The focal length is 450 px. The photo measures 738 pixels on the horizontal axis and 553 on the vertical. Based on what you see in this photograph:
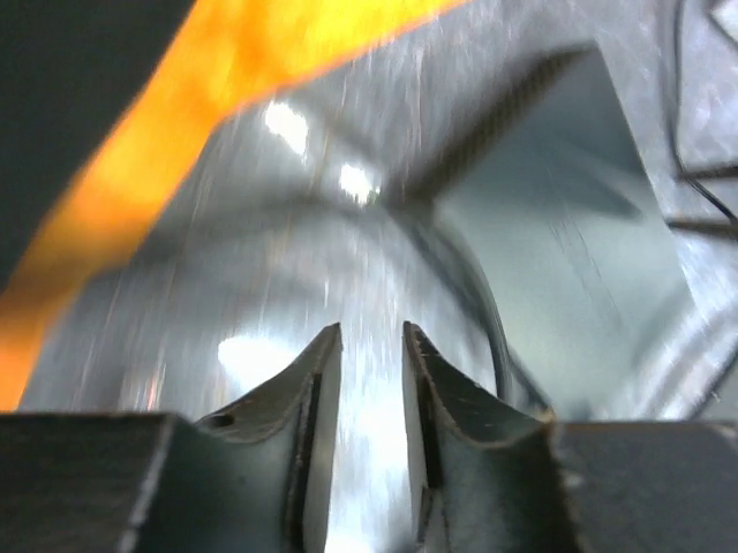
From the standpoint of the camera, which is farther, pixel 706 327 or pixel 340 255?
pixel 706 327

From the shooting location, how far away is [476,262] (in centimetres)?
18.6

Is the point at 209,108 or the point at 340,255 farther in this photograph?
the point at 340,255

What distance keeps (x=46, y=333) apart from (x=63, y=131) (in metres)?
0.061

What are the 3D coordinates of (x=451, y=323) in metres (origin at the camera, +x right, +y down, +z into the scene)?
(0.035, 0.021, 0.207)

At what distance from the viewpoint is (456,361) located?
21.3cm

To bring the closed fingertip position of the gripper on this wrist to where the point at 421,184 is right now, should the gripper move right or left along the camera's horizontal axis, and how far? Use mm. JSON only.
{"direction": "right", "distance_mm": 20}

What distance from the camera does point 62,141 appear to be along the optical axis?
4.94 inches

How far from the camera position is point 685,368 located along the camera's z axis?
0.316 m

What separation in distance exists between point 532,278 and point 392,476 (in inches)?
4.57

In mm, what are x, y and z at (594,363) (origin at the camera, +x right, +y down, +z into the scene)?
(114, 44, 233)

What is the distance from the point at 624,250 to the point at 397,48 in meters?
0.143

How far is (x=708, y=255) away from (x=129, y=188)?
1.073ft

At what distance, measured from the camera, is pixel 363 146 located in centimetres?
16.7

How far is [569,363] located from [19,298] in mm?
226

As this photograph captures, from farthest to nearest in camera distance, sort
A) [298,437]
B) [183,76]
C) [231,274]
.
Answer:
[231,274] > [183,76] > [298,437]

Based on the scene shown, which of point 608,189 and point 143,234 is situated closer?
point 143,234

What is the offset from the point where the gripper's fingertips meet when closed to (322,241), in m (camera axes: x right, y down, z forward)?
(-0.018, -0.032, 0.020)

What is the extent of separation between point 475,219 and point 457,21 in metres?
0.075

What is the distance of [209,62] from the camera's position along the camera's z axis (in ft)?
0.441

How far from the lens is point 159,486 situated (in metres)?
0.033

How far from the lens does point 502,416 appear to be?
0.076 meters

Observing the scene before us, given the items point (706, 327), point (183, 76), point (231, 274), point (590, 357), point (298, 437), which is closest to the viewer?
point (298, 437)

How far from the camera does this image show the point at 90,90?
0.410 ft

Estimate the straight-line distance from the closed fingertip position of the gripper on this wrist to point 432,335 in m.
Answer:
0.062

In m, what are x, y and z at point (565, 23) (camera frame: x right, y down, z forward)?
(0.081, -0.108, 0.190)

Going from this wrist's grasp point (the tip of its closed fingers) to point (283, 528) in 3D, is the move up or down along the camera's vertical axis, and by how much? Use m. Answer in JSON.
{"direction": "down", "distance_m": 0.019}
